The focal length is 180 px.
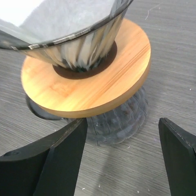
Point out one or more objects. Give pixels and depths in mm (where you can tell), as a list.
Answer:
- glass dripper (77, 46)
- small glass pot (119, 123)
- round wooden plate (93, 87): 142 mm

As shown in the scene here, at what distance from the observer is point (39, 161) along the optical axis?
7.2 centimetres

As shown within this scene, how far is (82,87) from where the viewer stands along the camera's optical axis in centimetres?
14.5

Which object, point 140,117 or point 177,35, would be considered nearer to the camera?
point 140,117

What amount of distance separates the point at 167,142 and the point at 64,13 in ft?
0.328

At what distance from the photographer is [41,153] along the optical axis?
0.077 m

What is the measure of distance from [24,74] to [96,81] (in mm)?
70

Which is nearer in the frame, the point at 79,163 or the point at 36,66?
the point at 79,163

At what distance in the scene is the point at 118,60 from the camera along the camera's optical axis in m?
0.151

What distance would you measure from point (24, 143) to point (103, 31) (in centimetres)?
21.0

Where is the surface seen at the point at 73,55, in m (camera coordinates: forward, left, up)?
(0.117, 0.015, 0.027)

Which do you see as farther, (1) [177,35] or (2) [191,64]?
(1) [177,35]

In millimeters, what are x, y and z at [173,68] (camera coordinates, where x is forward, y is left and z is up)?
(261, -117, 47)

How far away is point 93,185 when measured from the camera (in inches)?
8.00

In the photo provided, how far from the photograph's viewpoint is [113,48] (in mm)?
159

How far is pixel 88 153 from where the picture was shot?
0.740 ft

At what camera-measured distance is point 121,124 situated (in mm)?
203

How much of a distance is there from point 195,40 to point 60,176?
0.971 feet
